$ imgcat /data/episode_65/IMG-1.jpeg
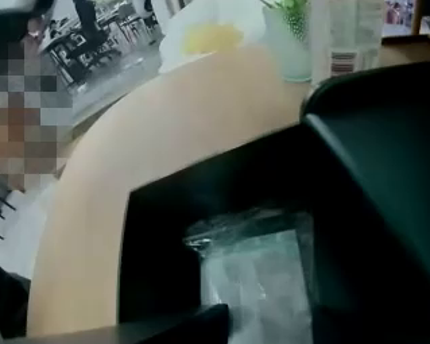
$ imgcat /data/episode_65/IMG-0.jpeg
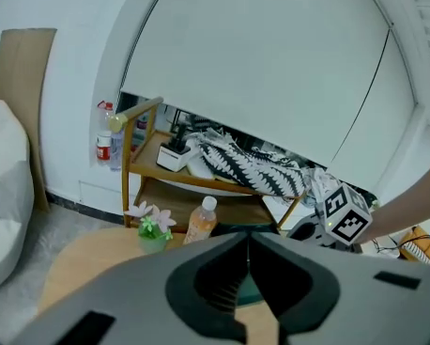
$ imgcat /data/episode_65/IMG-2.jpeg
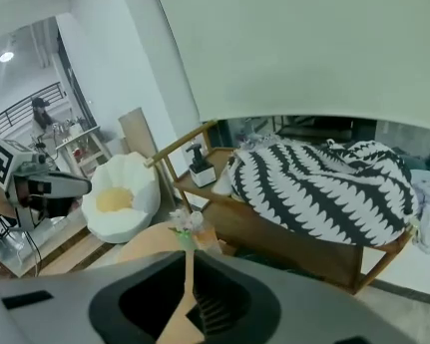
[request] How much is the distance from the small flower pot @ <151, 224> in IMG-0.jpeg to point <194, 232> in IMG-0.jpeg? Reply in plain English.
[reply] 10.9 centimeters or so.
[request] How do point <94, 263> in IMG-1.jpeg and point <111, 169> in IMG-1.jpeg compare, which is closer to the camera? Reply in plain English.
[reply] Point <94, 263> in IMG-1.jpeg.
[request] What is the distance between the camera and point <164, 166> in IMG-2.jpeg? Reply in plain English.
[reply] Estimated at 130.6 centimeters.
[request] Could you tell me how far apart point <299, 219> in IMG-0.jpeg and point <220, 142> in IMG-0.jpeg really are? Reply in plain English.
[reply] Close to 93.5 centimeters.
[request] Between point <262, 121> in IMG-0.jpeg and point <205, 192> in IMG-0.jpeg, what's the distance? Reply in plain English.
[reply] Around 58.4 centimeters, point to point.
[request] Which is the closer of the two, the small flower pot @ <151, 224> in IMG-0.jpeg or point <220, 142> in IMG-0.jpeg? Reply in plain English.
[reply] The small flower pot @ <151, 224> in IMG-0.jpeg is in front.
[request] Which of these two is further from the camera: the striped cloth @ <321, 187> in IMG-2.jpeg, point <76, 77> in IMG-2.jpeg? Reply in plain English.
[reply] The more distant is point <76, 77> in IMG-2.jpeg.
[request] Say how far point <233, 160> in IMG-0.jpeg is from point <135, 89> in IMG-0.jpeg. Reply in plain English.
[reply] The distance is about 71.1 centimeters.
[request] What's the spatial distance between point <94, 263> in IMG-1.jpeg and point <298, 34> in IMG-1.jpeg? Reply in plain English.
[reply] I'd say 34.7 centimeters.
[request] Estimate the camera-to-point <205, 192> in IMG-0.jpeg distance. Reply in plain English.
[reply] About 84.2 centimeters from the camera.
